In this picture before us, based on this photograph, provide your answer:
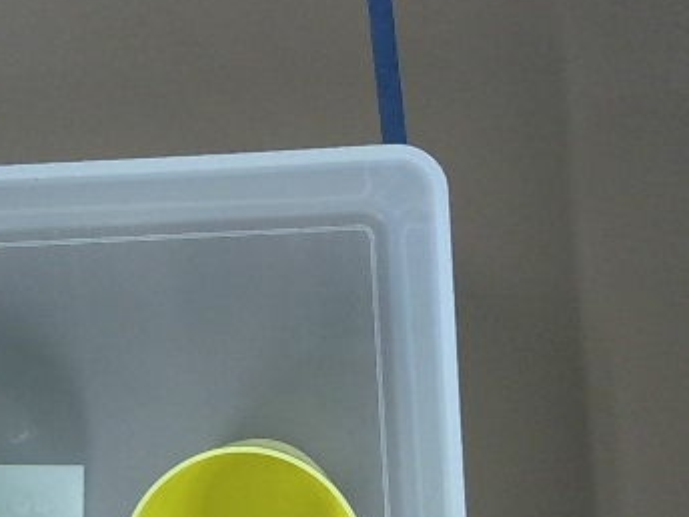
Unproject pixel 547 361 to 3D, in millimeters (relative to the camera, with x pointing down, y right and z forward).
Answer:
(41, 80, 374)

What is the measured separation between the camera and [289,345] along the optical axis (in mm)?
369

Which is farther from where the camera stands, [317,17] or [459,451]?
[317,17]

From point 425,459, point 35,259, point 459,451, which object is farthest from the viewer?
point 35,259

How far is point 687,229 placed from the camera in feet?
1.24

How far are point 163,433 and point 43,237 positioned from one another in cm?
9.2

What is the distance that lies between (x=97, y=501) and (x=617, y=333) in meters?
0.22

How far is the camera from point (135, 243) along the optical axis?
36.9 centimetres

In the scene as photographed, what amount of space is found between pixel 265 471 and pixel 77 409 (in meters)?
0.08

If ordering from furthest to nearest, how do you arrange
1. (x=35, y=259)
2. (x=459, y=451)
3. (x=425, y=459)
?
(x=35, y=259) > (x=425, y=459) > (x=459, y=451)

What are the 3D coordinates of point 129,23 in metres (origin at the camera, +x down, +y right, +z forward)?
(-0.096, -0.088, 0.374)

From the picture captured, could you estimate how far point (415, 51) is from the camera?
37.9cm

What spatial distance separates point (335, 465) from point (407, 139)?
0.437 ft

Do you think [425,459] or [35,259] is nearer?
[425,459]

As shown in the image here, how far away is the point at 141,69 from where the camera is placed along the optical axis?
0.37 metres

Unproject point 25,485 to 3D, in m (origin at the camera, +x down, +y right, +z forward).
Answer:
(0.090, -0.126, 0.363)

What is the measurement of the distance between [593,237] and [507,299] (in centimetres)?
4.3

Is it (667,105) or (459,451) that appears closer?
(459,451)

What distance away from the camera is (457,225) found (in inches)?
14.78

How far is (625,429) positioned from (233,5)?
23.1 centimetres

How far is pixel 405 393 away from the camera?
368 mm

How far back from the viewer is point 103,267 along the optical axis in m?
0.37

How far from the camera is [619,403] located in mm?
374
